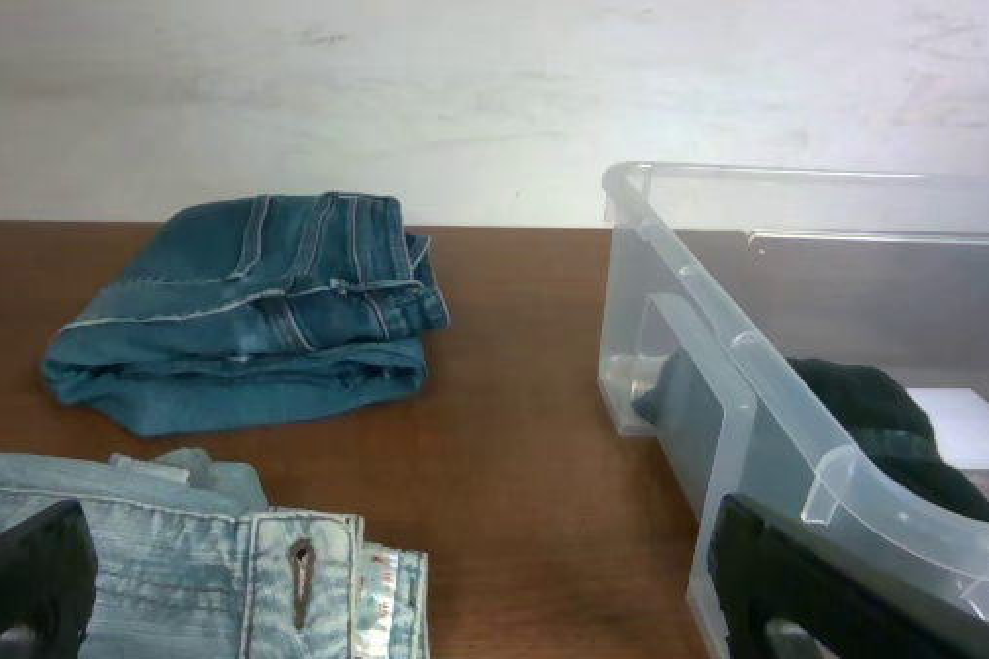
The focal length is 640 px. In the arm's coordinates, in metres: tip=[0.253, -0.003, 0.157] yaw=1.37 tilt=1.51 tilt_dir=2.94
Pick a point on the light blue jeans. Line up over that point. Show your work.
Light blue jeans: pixel (212, 591)
Spot straight below the gripper: below the picture
Gap right in the picture ≈ -0.065 m
Gap up in the picture ≈ 0.082 m
Picture right, in the arm's axes = (cos(yaw), sin(yaw)) = (cos(1.37), sin(1.37)) = (0.199, 0.980)
Picture up, in the arm's axes = (-sin(yaw), cos(yaw)) = (-0.980, 0.199)
Move = gap right × picture right + gap up × picture up = -0.065 × (0.199, 0.980) + 0.082 × (-0.980, 0.199) = (-0.093, -0.047) m
New position = tip + move = (0.253, -0.003) + (-0.093, -0.047) = (0.160, -0.050) m
Distance to move = √((-0.093)² + (-0.047)²) = 0.104 m
Lined up to begin with (within 0.02 m)? 0.104 ≥ 0.02, so no
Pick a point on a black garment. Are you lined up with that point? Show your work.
Black garment: pixel (862, 395)
Spot straight below the gripper: below the picture
Gap right in the picture ≈ 0.233 m
Gap up in the picture ≈ 0.187 m
Picture right, in the arm's axes = (cos(yaw), sin(yaw)) = (cos(1.37), sin(1.37)) = (0.199, 0.980)
Picture up, in the arm's axes = (-sin(yaw), cos(yaw)) = (-0.980, 0.199)
Move = gap right × picture right + gap up × picture up = 0.233 × (0.199, 0.980) + 0.187 × (-0.980, 0.199) = (-0.137, 0.266) m
New position = tip + move = (0.253, -0.003) + (-0.137, 0.266) = (0.116, 0.263) m
Distance to move = √((-0.137)² + 0.266²) = 0.299 m
Lined up (within 0.02 m)? 0.299 ≥ 0.02, so no
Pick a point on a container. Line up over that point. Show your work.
Container: pixel (844, 267)
Spot straight below the gripper: below the picture
Gap right in the picture ≈ 0.277 m
Gap up in the picture ≈ 0.288 m
Picture right, in the arm's axes = (cos(yaw), sin(yaw)) = (cos(1.37), sin(1.37)) = (0.199, 0.980)
Picture up, in the arm's axes = (-sin(yaw), cos(yaw)) = (-0.980, 0.199)
Move = gap right × picture right + gap up × picture up = 0.277 × (0.199, 0.980) + 0.288 × (-0.980, 0.199) = (-0.227, 0.329) m
New position = tip + move = (0.253, -0.003) + (-0.227, 0.329) = (0.026, 0.326) m
Distance to move = √((-0.227)² + 0.329²) = 0.400 m
Lined up to begin with (within 0.02 m)? 0.400 ≥ 0.02, so no
